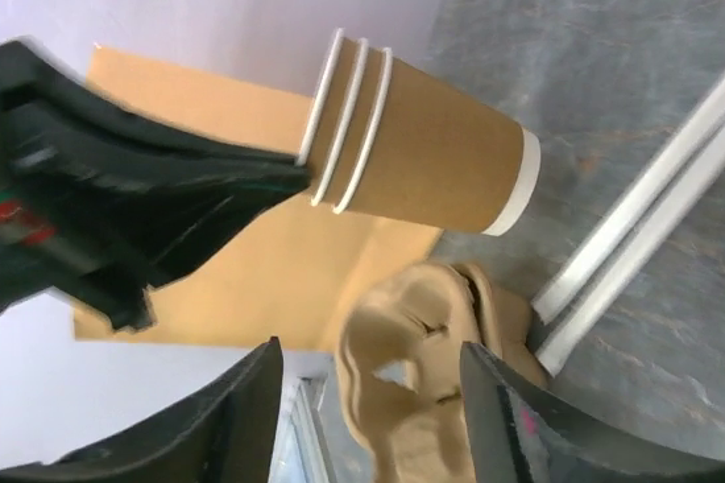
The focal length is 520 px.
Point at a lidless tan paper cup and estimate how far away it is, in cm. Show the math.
Position in the image: (423, 153)
Edge pixels: (413, 222), (436, 80)
Apparent span = sqrt((436 - 413)^2 + (222 - 80)^2) = 144 px
Actual span ≈ 7.1 cm
Depth = focal length * actual span / apparent span = 520 * 7.1 / 144 = 25.6 cm
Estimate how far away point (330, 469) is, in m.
0.607
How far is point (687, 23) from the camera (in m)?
0.237
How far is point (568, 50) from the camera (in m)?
0.308
